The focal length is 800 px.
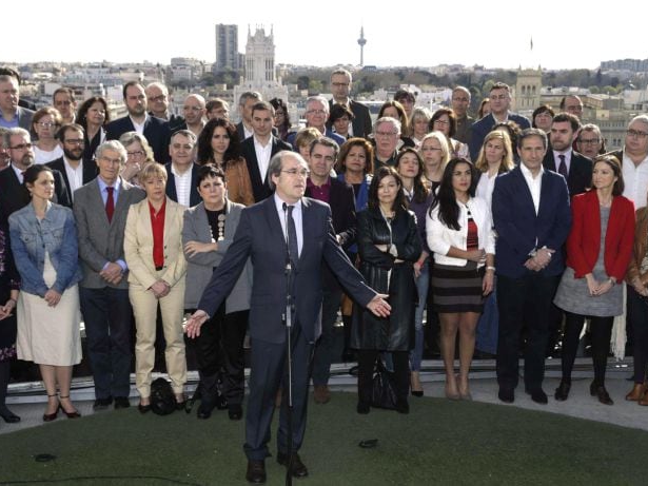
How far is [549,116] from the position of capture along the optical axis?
7.85m

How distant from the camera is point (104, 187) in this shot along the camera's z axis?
529 cm

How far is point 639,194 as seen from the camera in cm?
635

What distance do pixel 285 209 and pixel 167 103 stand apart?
425 cm

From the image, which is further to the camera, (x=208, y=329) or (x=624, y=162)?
(x=624, y=162)

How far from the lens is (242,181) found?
5.96 m

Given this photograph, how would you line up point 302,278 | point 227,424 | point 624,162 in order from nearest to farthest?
1. point 302,278
2. point 227,424
3. point 624,162

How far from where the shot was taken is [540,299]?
565 cm

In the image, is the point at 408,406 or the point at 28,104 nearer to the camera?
the point at 408,406

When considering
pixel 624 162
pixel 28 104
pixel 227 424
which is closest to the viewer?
pixel 227 424

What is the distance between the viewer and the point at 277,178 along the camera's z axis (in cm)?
422

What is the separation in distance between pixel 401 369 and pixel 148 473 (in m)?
1.85

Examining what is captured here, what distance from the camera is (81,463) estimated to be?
454cm

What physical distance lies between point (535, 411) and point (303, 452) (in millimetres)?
1730

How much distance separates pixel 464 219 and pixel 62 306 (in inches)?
108

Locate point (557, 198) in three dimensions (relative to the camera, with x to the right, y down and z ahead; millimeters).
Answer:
(1615, -306, 5559)

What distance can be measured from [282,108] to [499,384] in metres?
4.01

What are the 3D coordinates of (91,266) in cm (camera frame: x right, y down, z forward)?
(-154, 15, 522)

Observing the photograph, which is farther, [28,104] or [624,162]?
[28,104]

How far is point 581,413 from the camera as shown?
18.1ft

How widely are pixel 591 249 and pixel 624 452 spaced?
1420 millimetres

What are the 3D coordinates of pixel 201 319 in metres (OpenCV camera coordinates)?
(-0.64, 0.40, 4.13)

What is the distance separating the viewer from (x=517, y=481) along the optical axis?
176 inches
